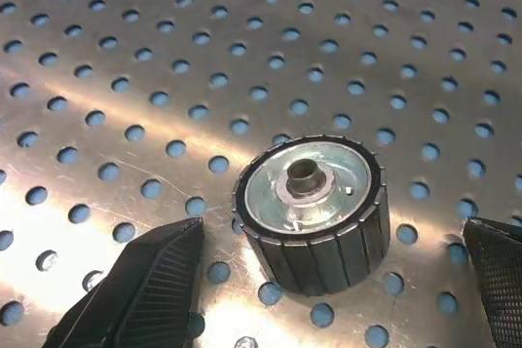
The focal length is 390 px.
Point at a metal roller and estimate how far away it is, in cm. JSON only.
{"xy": [310, 199], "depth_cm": 9.2}
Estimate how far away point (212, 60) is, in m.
0.15
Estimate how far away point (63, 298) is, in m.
0.10
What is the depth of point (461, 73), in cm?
14.3
